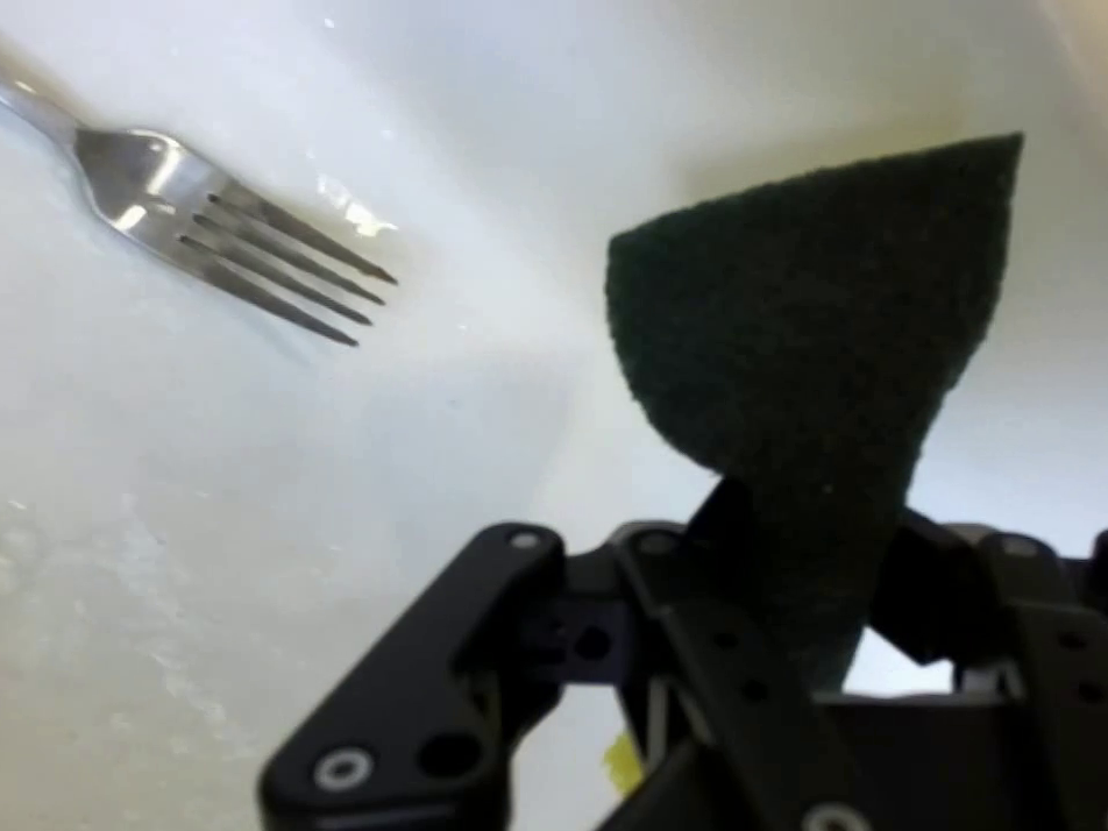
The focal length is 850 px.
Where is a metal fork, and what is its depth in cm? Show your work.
Pixel: (149, 186)
Opposite edges: (92, 207), (141, 129)
Size in the image = sqrt((141 - 92)^2 + (207 - 129)^2) = 92 px
Real size ≈ 2.3 cm
Distance = focal length * real size / size in the image = 850 * 2.3 / 92 = 21.2 cm
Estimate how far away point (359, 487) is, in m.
0.237
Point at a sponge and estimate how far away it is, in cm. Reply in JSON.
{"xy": [811, 314], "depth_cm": 12.0}
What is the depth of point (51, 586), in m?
0.204
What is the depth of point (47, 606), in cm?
20.4
